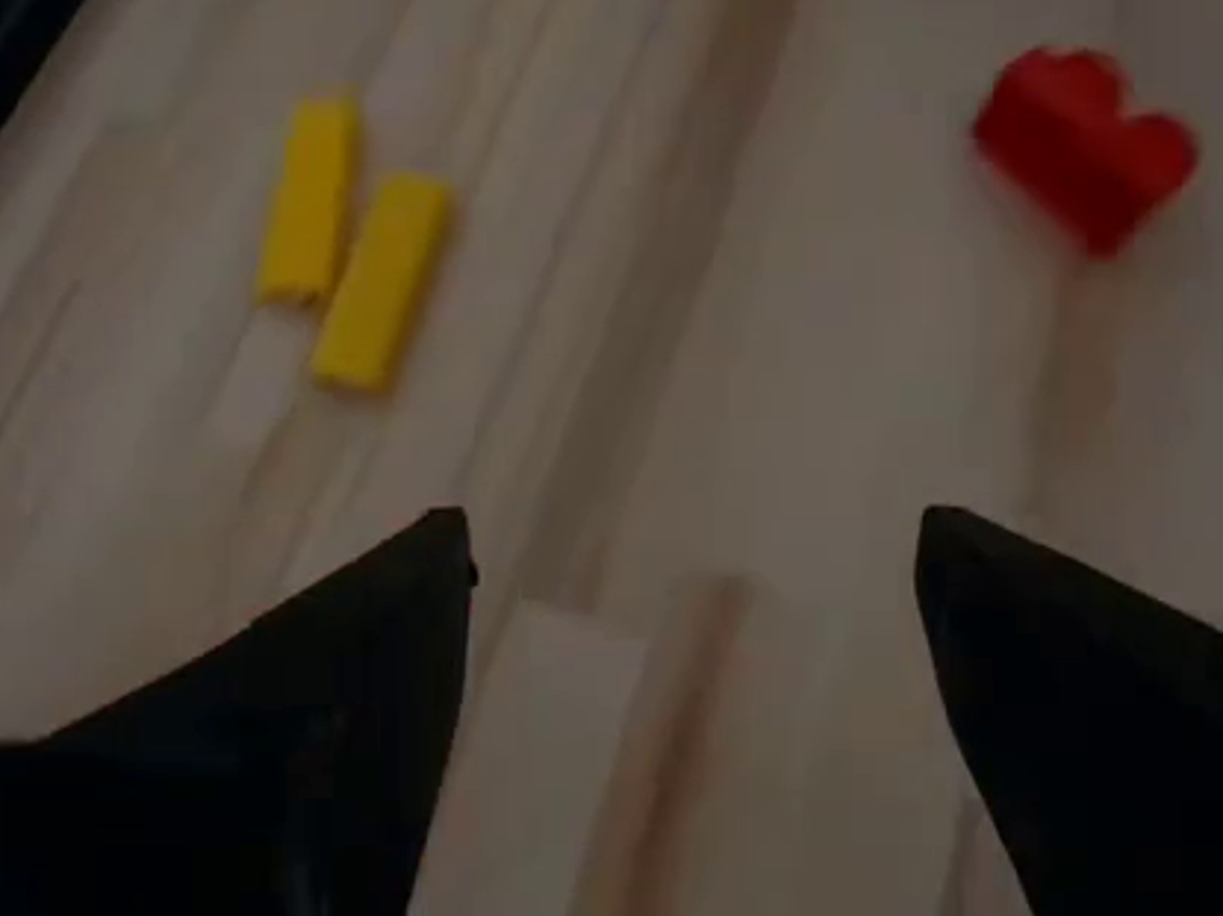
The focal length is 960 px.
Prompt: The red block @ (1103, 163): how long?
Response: Approximately 0.063m

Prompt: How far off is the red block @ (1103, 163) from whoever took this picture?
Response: Approximately 0.289m

